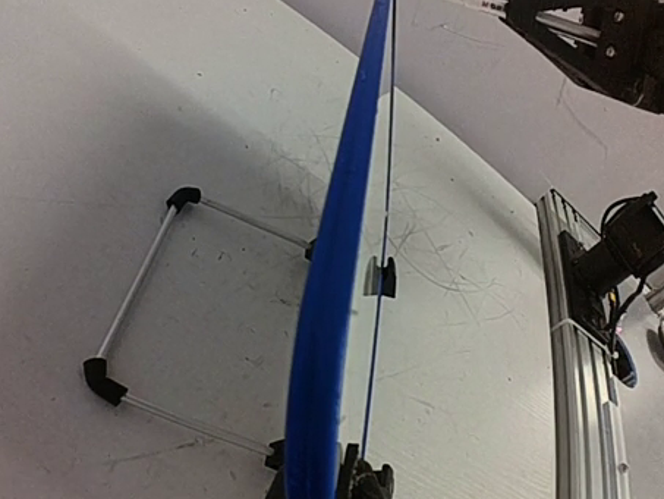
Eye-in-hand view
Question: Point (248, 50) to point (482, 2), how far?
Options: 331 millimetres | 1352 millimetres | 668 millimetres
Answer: 331 millimetres

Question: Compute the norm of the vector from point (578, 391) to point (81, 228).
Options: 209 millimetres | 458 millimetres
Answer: 458 millimetres

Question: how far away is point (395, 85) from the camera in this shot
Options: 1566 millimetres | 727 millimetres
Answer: 727 millimetres

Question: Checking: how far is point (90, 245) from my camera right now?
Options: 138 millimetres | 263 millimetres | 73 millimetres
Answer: 263 millimetres

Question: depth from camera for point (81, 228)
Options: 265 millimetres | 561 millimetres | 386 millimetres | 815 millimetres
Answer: 265 millimetres

